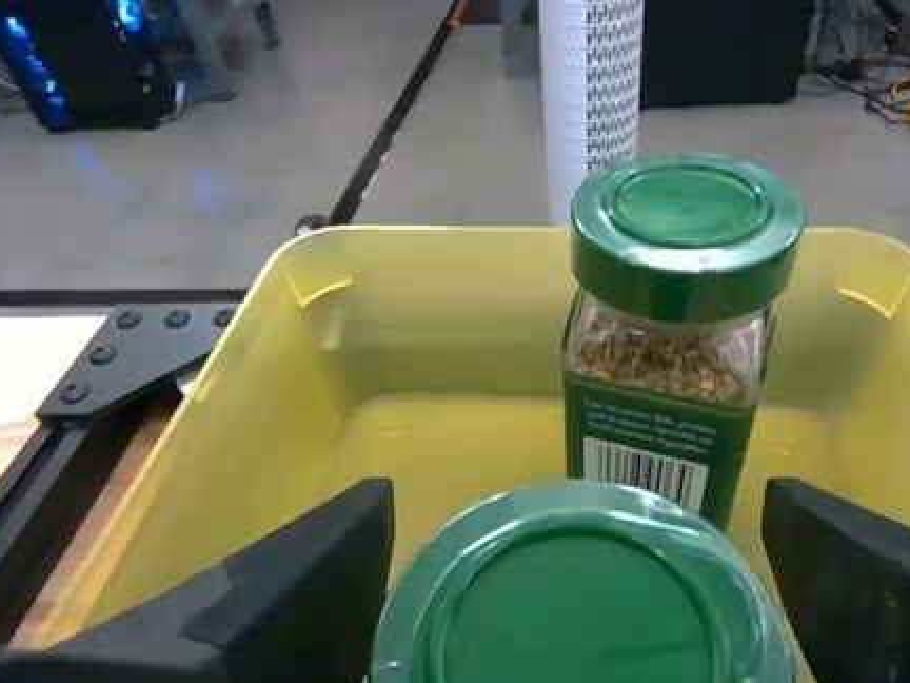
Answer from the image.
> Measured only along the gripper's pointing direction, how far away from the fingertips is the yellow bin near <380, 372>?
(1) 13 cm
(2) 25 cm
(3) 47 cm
(1)
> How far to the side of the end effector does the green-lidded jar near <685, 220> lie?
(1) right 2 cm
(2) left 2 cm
(1)
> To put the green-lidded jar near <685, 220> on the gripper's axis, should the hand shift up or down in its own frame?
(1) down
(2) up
(2)
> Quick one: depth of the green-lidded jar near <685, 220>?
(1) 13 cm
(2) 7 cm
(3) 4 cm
(1)
